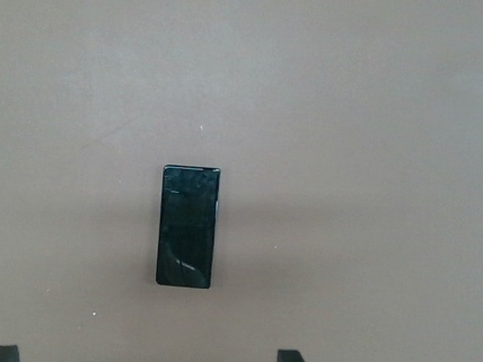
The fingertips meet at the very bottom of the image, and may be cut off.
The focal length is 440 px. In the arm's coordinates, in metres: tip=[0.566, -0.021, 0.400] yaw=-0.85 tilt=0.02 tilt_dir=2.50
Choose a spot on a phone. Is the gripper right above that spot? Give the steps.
Phone: pixel (190, 193)
Where the gripper would land: (176, 210)
Offset right in the picture ≈ 0.018 m
Offset up in the picture ≈ 0.020 m
Picture right, in the arm's axes = (cos(yaw), sin(yaw)) = (cos(-0.85), sin(-0.85)) = (0.660, -0.751)
Picture up, in the arm's axes = (-sin(yaw), cos(yaw)) = (0.751, 0.660)
Move = offset right · picture right + offset up · picture up = 0.018 · (0.660, -0.751) + 0.020 · (0.751, 0.660) = (0.027, 0.000) m
New position = tip + move = (0.566, -0.021) + (0.027, 0.000) = (0.593, -0.021) m
Length of the move = √(0.027² + 0.000²) = 0.027 m
Lined up (within 0.02 m)? 0.027 ≥ 0.02, so no
